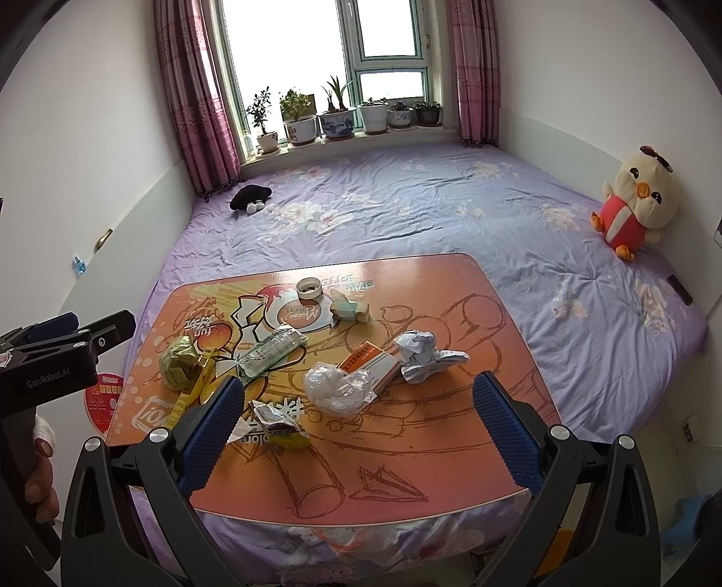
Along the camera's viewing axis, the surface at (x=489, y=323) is 33.8 centimeters out.
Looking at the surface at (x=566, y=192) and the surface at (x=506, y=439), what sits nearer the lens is the surface at (x=506, y=439).
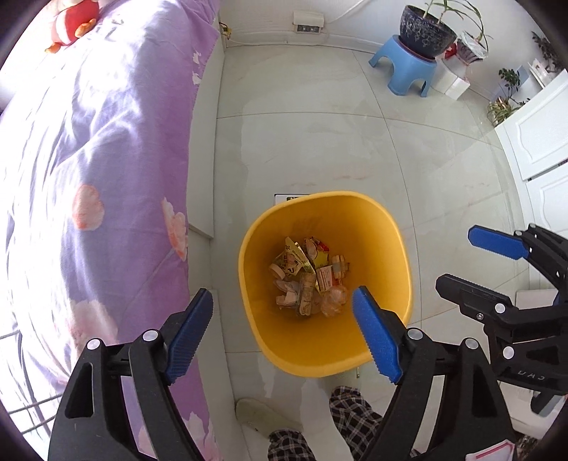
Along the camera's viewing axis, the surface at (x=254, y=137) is 67.9 centimeters out.
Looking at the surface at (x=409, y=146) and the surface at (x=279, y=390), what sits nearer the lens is the surface at (x=279, y=390).
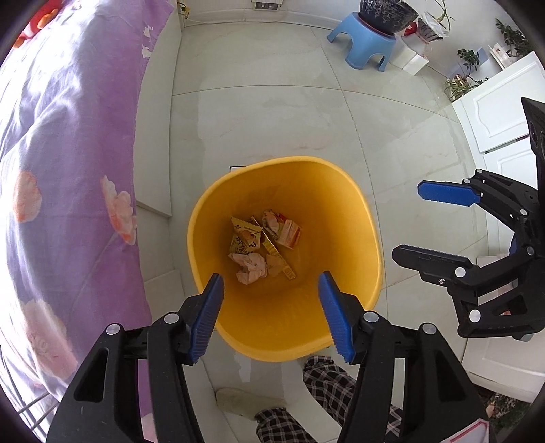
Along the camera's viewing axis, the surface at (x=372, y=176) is 66.7 centimeters out.
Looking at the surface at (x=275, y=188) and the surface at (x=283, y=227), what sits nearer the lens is the surface at (x=275, y=188).
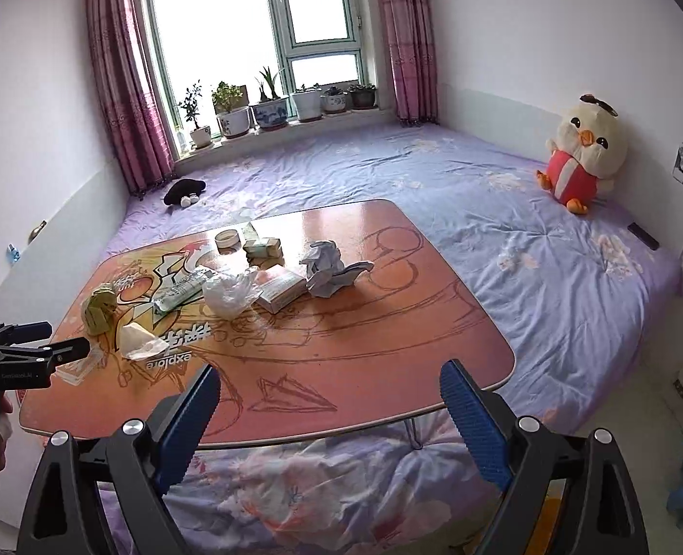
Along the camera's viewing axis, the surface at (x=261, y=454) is 39.0 centimeters out.
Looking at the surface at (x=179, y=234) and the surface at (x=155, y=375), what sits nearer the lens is the surface at (x=155, y=375).
